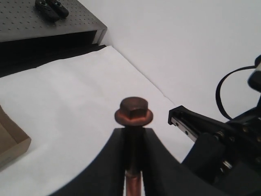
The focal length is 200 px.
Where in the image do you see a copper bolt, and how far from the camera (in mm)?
[134, 112], 96 mm

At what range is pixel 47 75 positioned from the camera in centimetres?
57.7

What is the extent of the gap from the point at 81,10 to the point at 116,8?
153 millimetres

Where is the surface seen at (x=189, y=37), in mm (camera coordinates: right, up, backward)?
(201, 176, -692)

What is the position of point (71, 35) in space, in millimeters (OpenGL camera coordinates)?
(-205, 184, -698)

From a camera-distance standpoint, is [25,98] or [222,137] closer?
[222,137]

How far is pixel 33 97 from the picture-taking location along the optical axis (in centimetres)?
50.3

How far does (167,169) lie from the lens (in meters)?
0.074

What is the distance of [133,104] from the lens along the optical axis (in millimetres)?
98

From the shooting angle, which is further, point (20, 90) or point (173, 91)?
point (173, 91)

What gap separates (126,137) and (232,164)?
11.7cm

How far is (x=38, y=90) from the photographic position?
52.5cm

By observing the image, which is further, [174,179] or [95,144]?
[95,144]

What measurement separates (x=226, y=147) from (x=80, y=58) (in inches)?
24.11

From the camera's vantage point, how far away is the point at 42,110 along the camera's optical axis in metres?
0.491

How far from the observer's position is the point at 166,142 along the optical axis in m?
0.643

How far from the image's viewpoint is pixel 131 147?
0.105 m

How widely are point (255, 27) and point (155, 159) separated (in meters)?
0.647
